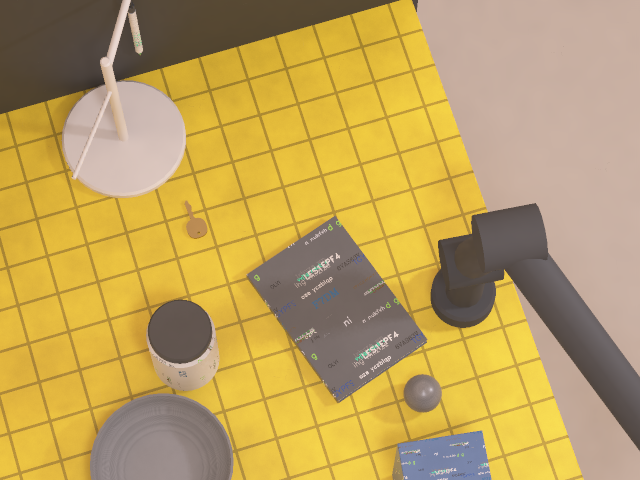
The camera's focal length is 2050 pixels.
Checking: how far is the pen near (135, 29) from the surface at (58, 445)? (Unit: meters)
0.51 meters.
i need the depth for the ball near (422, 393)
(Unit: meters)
2.44 meters.
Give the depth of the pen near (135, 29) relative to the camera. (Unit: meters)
2.47 meters.
